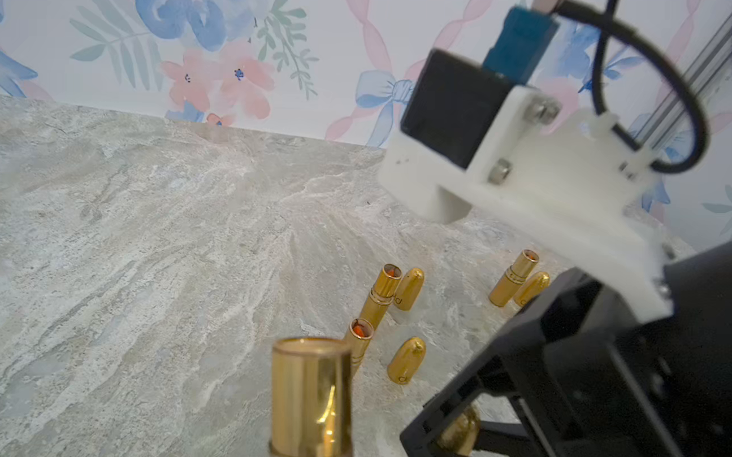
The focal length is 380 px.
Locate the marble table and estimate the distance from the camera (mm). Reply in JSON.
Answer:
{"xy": [9, 282], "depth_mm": 242}

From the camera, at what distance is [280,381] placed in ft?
0.229

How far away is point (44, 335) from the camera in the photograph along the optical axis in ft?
0.729

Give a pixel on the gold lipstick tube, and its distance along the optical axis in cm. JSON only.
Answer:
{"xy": [310, 398], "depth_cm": 6.8}

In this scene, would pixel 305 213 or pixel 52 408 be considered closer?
pixel 52 408

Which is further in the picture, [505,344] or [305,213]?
[305,213]

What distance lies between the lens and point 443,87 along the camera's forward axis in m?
0.129

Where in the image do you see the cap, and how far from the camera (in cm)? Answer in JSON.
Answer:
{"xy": [460, 431], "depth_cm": 15.2}

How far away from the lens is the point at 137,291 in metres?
0.273

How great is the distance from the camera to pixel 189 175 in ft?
1.344

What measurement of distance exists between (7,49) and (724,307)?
0.631 meters

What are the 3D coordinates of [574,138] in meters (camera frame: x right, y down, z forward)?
(0.059, -0.024, 0.125)

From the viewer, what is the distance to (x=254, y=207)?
40.6cm

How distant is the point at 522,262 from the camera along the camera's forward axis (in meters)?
0.386

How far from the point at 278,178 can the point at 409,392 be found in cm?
28.3

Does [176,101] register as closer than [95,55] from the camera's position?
No

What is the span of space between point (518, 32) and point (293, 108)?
1.587 ft

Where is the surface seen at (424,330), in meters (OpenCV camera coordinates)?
(0.051, 0.088, 0.349)

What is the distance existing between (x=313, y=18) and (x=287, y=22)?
0.111 feet

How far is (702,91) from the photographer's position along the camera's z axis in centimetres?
74.8
